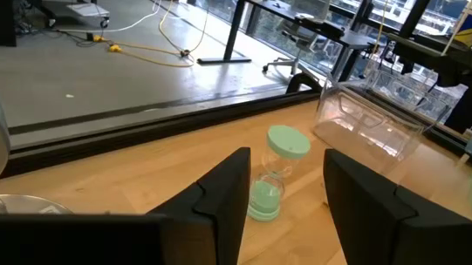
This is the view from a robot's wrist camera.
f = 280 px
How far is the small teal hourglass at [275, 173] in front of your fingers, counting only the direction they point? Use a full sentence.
Counting only the direction the gripper points, the small teal hourglass at [275, 173] is ahead of the jaw tips by 15.1 centimetres.
